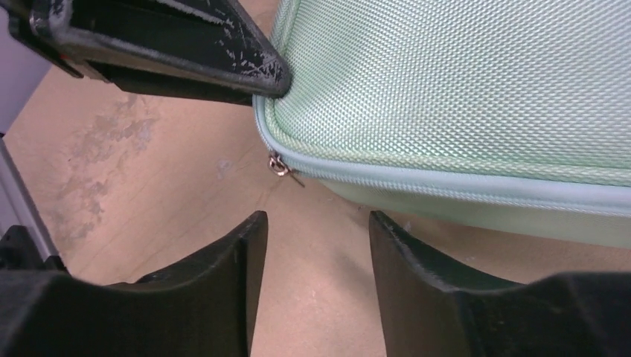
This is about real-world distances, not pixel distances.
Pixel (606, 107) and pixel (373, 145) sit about 0.065 meters from each other.
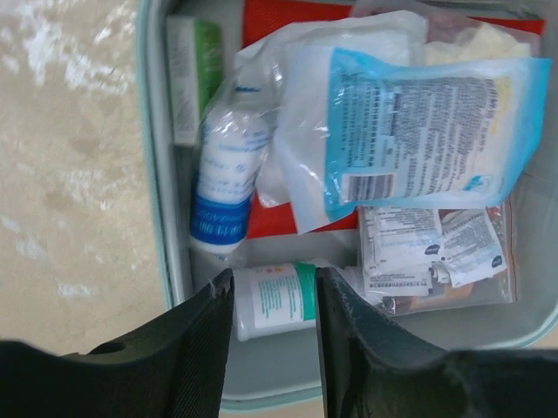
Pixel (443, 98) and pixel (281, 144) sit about 0.090 meters from each other.
